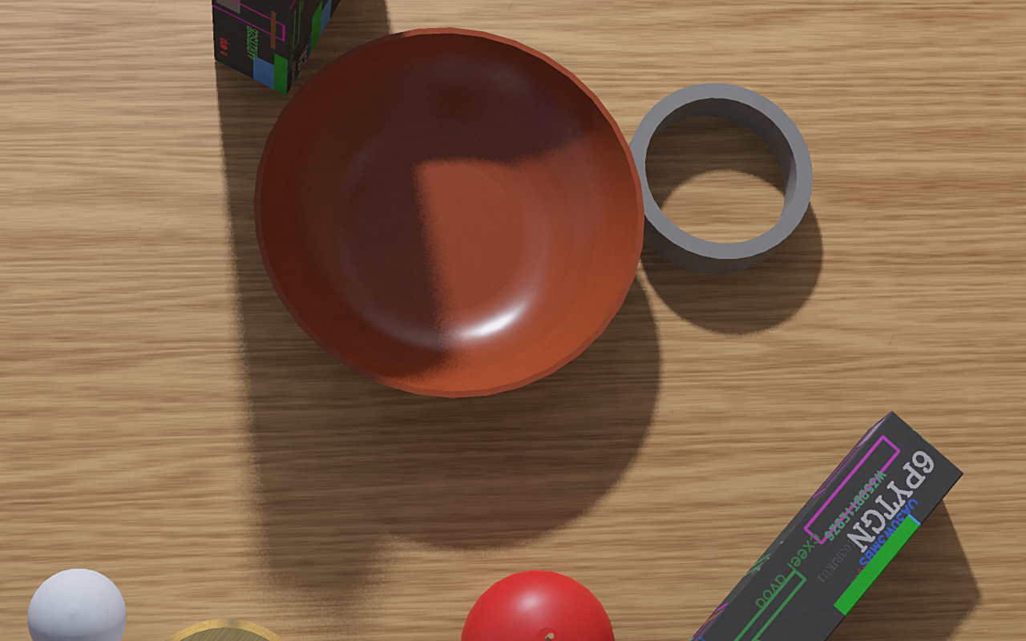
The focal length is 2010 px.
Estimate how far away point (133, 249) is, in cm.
95.9
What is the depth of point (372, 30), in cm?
100.6
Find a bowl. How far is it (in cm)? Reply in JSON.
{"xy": [449, 212], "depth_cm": 98.0}
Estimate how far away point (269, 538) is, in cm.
92.8
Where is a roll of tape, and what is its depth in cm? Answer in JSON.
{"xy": [763, 126], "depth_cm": 100.4}
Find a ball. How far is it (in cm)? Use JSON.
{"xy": [77, 608], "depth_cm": 86.6}
